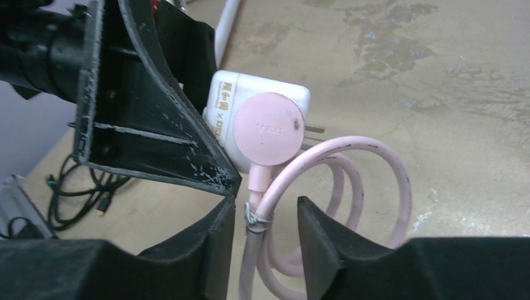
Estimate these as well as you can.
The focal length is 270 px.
Q: How big is the sideways gap from the hand to the pink plug at x=269, y=124, and which way (meters)? Use signs: + is right.
A: 0.002
Q: From the tips of the fingers, how far forward along the approach axis is the pink plug at x=269, y=124 (meters)?
A: 0.021
